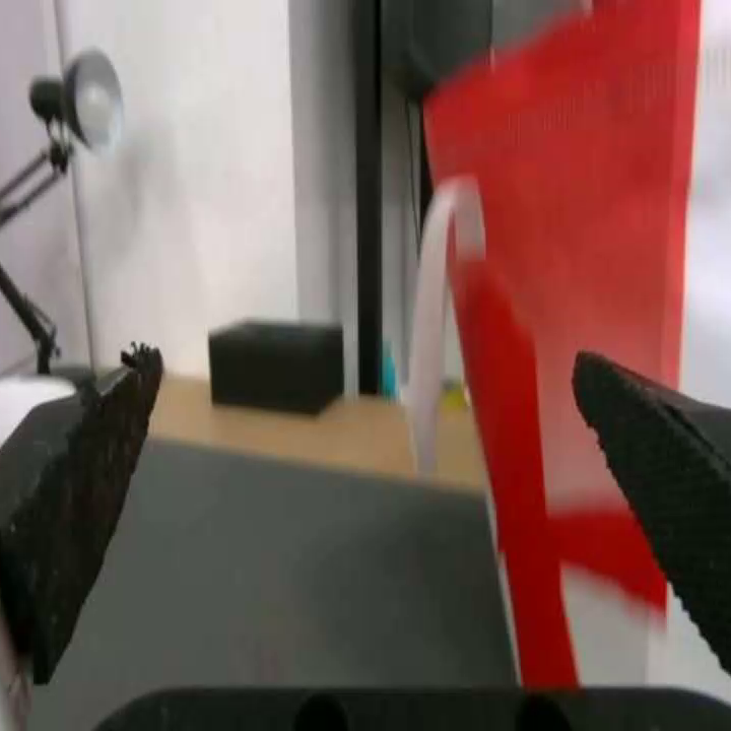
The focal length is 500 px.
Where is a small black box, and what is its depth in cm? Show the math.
Position in the image: (283, 367)
Opposite edges: (210, 363), (343, 370)
Size in the image = sqrt((343 - 210)^2 + (370 - 363)^2) = 133 px
Actual size ≈ 22.9 cm
Distance from the camera = focal length * actual size / size in the image = 500 * 22.9 / 133 = 86.1 cm
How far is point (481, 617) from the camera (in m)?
0.39
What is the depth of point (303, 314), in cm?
93.7
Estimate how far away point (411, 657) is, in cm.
36.5
